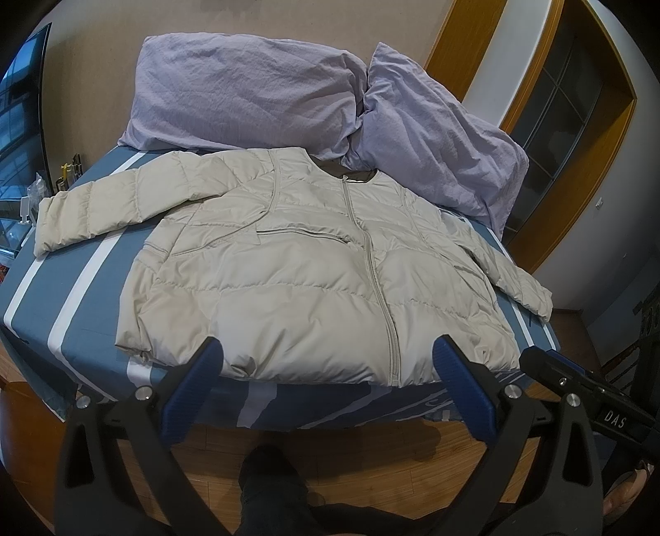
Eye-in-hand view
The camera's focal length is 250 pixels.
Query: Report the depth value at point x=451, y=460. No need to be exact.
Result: 83 centimetres
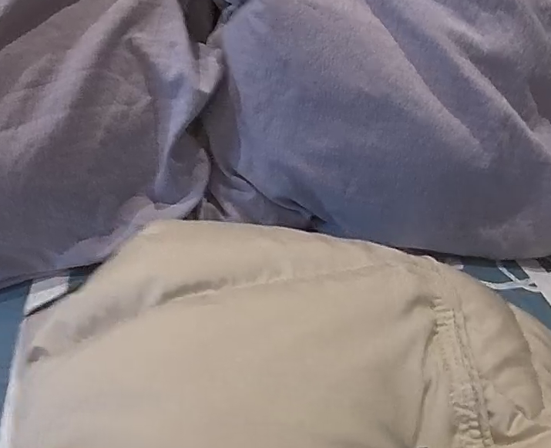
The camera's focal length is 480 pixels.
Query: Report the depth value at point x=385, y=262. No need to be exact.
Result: 16 centimetres
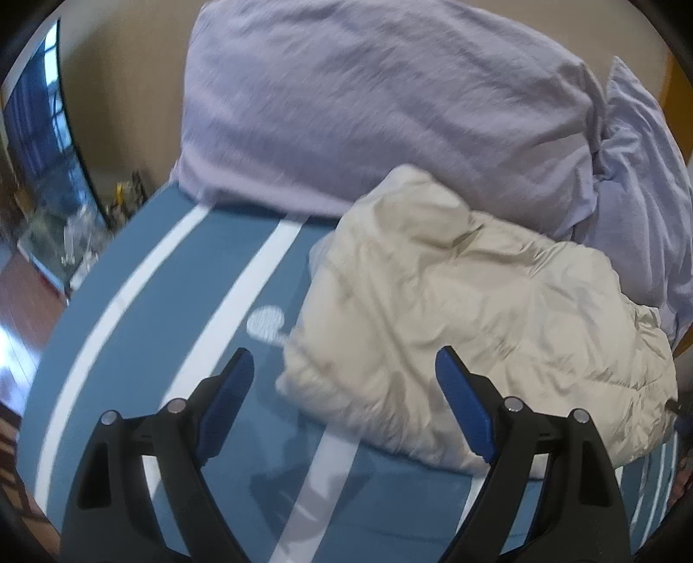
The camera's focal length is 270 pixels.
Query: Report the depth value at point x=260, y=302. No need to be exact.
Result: 23 centimetres
